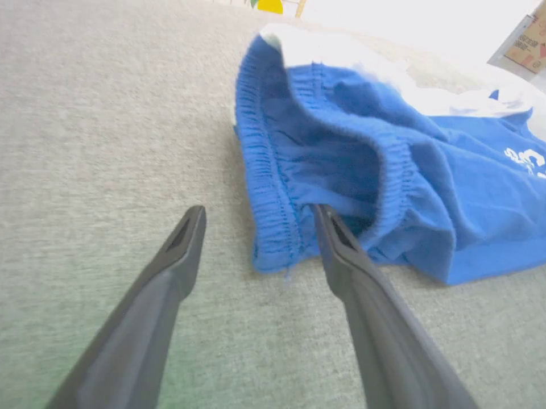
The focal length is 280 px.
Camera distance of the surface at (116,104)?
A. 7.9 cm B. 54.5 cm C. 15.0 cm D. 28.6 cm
C

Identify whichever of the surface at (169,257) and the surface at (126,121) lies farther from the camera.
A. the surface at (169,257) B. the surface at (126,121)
B

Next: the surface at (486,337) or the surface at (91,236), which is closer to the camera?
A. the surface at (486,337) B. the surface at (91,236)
B

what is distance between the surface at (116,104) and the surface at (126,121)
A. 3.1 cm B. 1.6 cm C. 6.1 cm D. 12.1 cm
B

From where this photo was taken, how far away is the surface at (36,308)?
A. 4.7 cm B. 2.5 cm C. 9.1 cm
C

